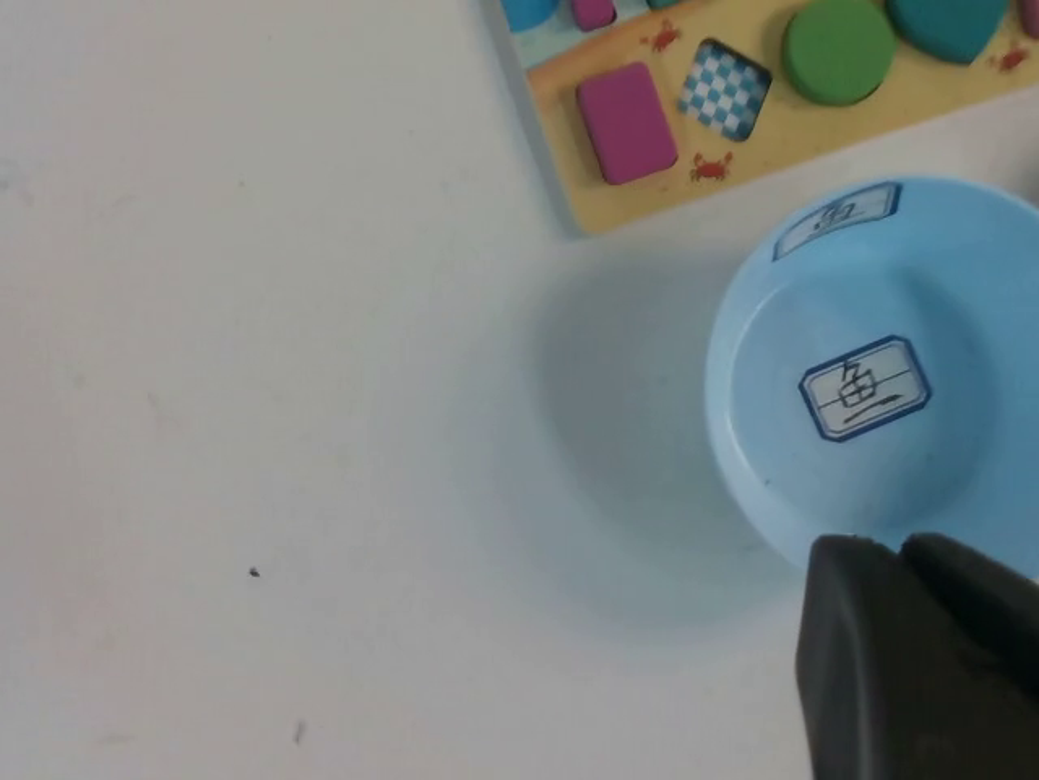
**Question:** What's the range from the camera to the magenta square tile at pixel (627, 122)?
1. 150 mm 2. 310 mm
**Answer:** 2.

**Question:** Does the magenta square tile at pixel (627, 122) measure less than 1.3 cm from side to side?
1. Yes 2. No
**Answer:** 2.

